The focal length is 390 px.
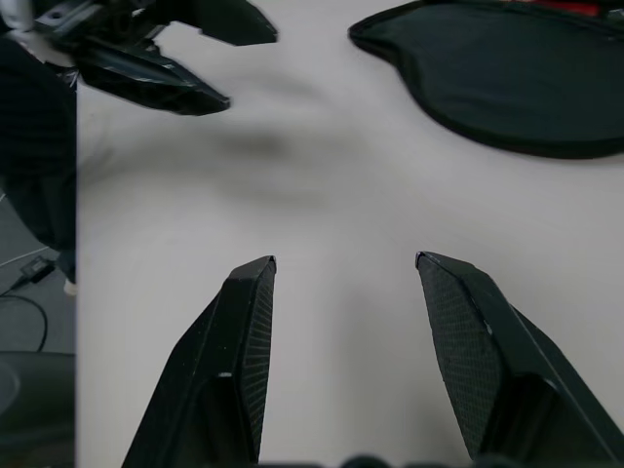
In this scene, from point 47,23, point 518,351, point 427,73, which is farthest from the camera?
point 427,73

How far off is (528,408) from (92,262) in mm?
237

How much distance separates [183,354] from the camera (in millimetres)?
65

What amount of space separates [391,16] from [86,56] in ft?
0.968

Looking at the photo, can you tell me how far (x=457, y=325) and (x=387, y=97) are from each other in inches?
10.17

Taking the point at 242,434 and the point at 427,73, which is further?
the point at 427,73

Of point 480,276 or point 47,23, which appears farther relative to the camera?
point 47,23

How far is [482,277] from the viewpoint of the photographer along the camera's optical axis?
0.078 m

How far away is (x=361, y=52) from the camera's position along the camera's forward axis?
346mm

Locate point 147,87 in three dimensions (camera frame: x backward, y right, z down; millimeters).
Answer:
(-178, -74, -68)

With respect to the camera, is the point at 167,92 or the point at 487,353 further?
the point at 167,92

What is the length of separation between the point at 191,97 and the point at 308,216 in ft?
0.289

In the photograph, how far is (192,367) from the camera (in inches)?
2.45

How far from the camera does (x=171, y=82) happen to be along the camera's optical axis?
0.174 m

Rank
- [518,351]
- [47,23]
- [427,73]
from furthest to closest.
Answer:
[427,73] → [47,23] → [518,351]

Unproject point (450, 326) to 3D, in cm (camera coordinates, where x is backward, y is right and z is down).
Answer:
(-7.9, 3.0, 1.9)

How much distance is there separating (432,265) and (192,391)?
0.061 metres

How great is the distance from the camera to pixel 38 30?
0.178 m

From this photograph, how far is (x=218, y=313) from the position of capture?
0.071 m

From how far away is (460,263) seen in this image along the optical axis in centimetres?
8.7

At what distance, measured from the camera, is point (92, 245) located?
0.242 m

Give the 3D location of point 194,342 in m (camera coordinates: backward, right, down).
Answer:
(-0.067, -0.020, 0.019)

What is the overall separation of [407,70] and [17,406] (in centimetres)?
41.1
